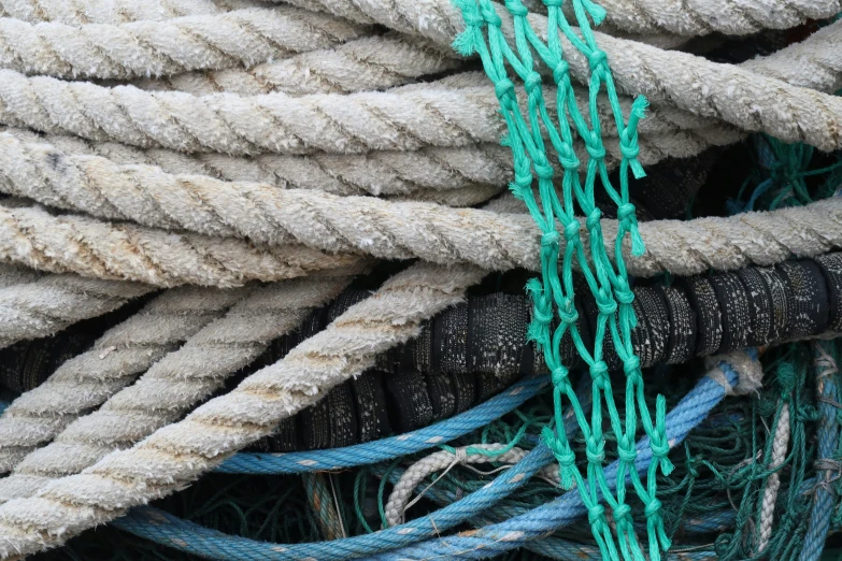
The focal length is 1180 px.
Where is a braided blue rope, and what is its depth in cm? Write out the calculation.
Location: (430, 522)
Edge pixels: (112, 522), (736, 380)
Span in the image = √((736 − 112)² + (522 − 380)²) = 640 px
True span ≈ 55.0 cm
Distance from the camera = focal length × true span / span in the image = 1180 × 55.0 / 640 = 101.4 cm
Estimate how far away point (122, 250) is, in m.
0.974
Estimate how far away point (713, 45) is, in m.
1.049
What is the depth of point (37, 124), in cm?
100.9
